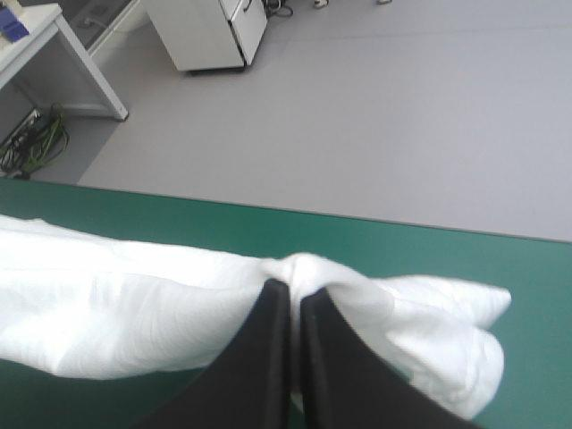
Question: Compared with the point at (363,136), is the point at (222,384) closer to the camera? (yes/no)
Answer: yes

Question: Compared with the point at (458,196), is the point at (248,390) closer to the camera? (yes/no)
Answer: yes

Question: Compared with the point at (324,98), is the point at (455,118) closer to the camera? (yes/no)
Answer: yes

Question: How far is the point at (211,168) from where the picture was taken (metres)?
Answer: approx. 1.40 m

